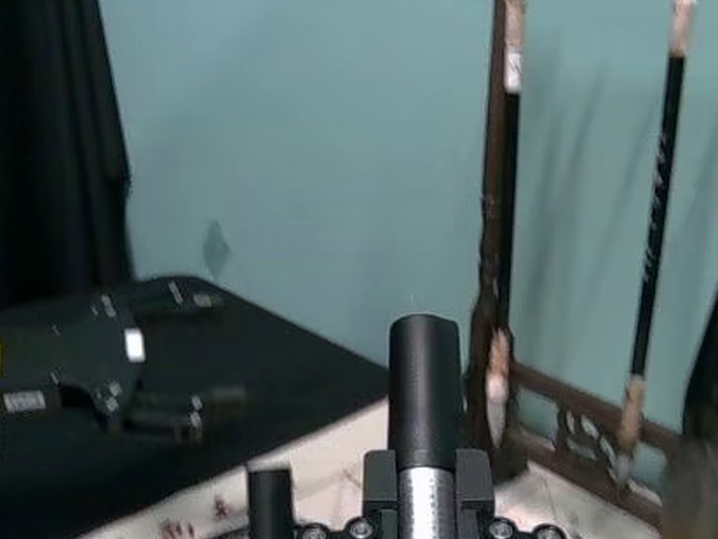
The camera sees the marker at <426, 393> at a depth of 6.6 in.
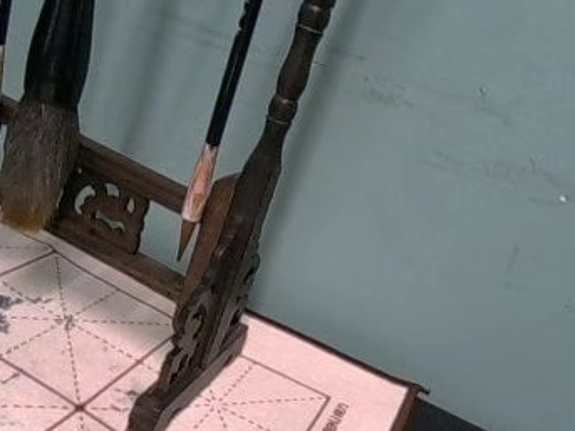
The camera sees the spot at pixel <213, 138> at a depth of 11.5 in.
